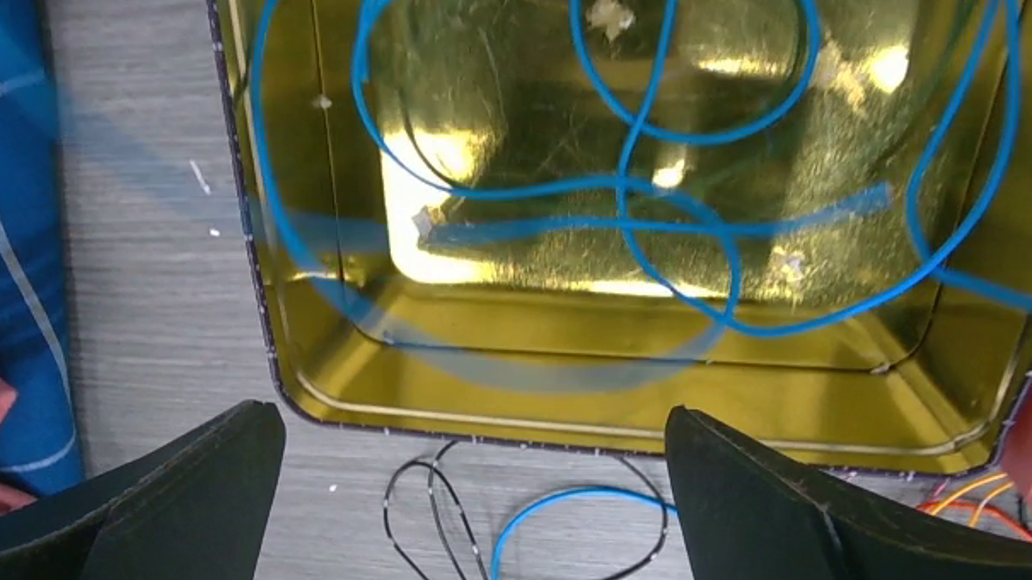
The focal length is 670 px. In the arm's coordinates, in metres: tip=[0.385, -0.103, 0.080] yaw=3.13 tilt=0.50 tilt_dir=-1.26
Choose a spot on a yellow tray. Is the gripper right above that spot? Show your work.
Yellow tray: at (544, 331)
Going straight down, the gripper lands at: (506, 323)
Error right in the image ≈ 0.012 m
Error up in the image ≈ -0.002 m
Image right, in the arm's axes = (cos(yaw), sin(yaw)) = (cos(3.13), sin(3.13)) = (-1.000, 0.012)
Image up, in the arm's axes = (-sin(yaw), cos(yaw)) = (-0.012, -1.000)
Move = error right × image right + error up × image up = 0.012 × (-1.000, 0.012) + (-0.002) × (-0.012, -1.000) = (-0.012, 0.002) m
Goal = tip + move = (0.385, -0.103) + (-0.012, 0.002) = (0.373, -0.101) m
Length of the move = √((-0.012)² + 0.002²) = 0.012 m
Lined up (within 0.02 m)? 0.012 < 0.02, so yes
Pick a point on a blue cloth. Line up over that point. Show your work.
Blue cloth: at (2, 277)
Going straight down, the gripper lands at: (506, 323)
Error right in the image ≈ -0.153 m
Error up in the image ≈ 0.012 m
Image right, in the arm's axes = (cos(yaw), sin(yaw)) = (cos(3.13), sin(3.13)) = (-1.000, 0.012)
Image up, in the arm's axes = (-sin(yaw), cos(yaw)) = (-0.012, -1.000)
Move = error right × image right + error up × image up = -0.153 × (-1.000, 0.012) + 0.012 × (-0.012, -1.000) = (0.153, -0.014) m
Goal = tip + move = (0.385, -0.103) + (0.153, -0.014) = (0.538, -0.117) m
Length of the move = √(0.153² + (-0.014)²) = 0.154 m
Lined up to begin with (within 0.02 m)? 0.154 ≥ 0.02, so no
